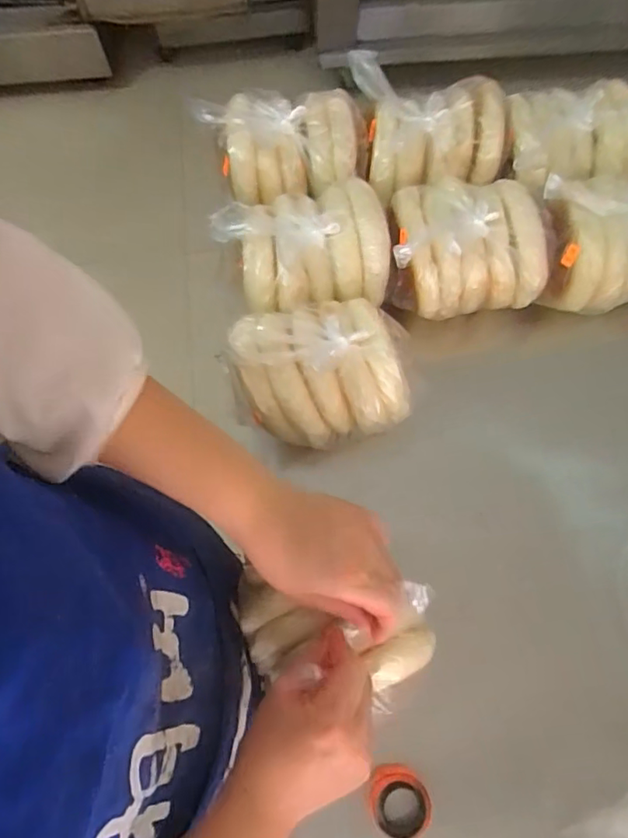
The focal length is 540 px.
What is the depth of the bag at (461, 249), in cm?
58.8
